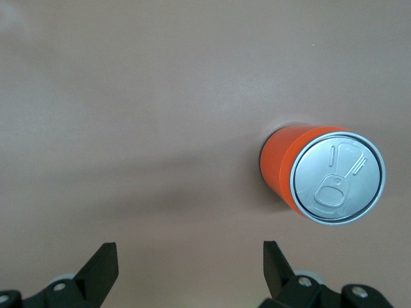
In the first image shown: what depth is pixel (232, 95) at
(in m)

0.596 meters

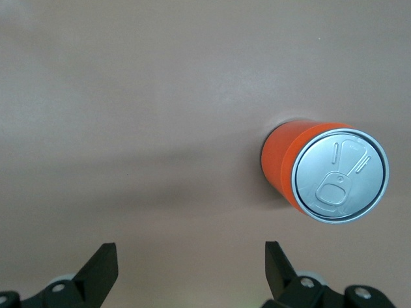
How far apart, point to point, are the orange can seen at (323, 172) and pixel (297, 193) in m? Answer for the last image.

0.055 meters

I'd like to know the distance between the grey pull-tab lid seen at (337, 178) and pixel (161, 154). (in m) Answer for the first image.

0.390 meters

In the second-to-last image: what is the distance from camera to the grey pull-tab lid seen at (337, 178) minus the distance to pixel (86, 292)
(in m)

0.306 meters

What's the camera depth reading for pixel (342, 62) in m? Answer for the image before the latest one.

0.585 meters

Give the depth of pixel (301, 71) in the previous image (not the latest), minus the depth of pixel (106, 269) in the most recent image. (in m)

0.453 meters

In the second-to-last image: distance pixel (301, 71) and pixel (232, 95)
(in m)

0.174 meters

